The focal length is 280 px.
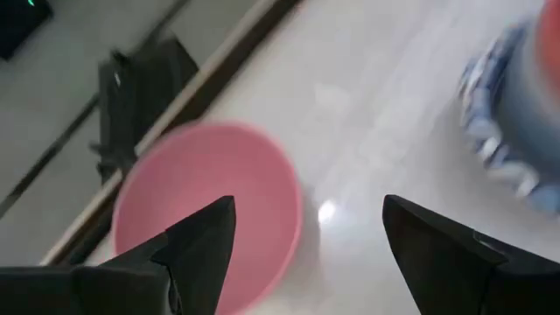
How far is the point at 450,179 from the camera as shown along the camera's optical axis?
242 millimetres

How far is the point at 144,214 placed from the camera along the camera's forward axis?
0.840 ft

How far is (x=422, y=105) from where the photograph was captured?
277 mm

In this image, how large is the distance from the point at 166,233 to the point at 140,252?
1.1 centimetres

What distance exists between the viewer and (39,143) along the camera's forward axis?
155.5cm

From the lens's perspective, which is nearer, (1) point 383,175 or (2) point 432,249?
(2) point 432,249

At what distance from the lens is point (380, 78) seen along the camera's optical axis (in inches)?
11.81

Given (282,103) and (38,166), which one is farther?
(38,166)

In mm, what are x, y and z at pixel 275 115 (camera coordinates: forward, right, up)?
(302, -8, 47)

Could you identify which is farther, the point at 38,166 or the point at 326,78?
the point at 38,166

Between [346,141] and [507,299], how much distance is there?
22.7 cm

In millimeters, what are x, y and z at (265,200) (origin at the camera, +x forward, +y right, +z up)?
(262, -16, -38)

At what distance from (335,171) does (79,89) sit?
1.96 meters

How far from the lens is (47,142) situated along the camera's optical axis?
154.9cm

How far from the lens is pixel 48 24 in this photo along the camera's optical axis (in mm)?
2036

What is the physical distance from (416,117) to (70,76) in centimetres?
213.1

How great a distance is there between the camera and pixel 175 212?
268 millimetres
